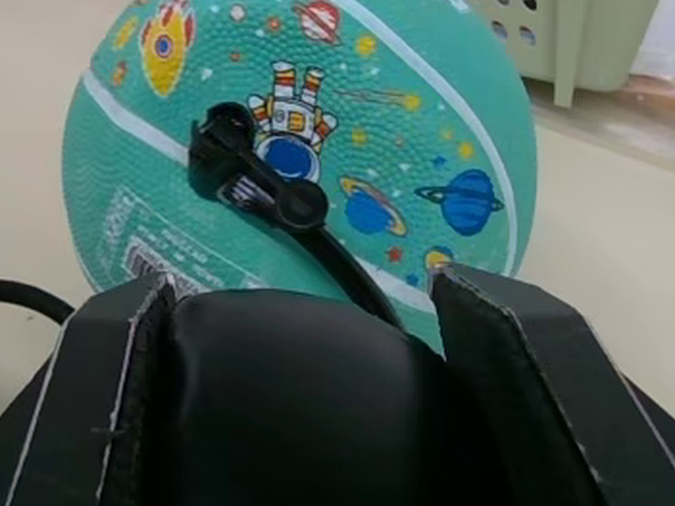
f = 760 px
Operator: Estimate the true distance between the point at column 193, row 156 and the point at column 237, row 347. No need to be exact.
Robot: About 15cm
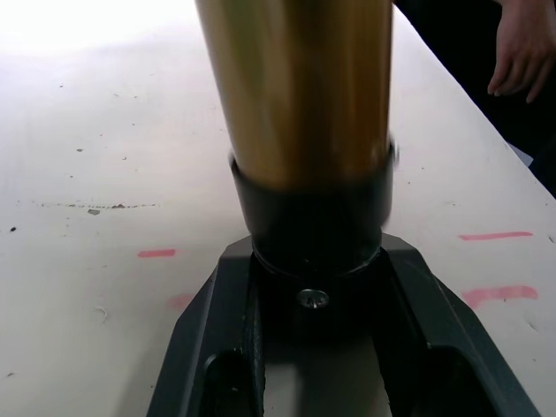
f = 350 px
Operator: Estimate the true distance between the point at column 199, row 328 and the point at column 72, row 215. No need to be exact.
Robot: About 8cm
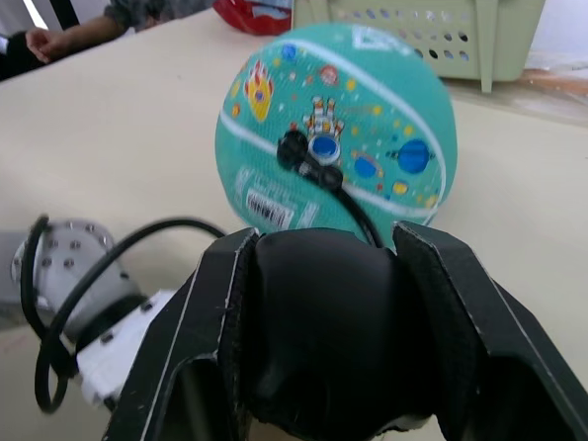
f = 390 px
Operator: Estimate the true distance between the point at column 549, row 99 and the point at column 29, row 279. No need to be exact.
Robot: About 53cm
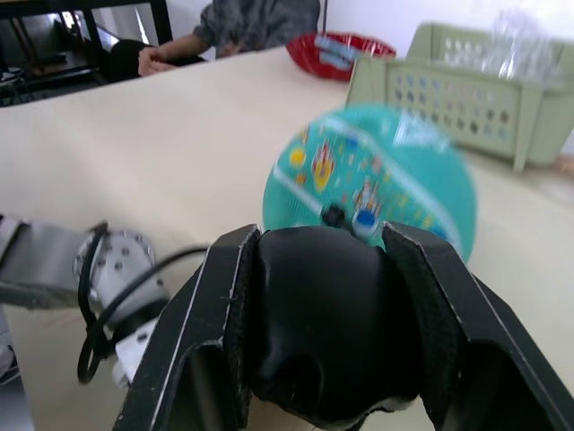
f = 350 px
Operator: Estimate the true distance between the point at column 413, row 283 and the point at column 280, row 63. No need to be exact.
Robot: About 80cm
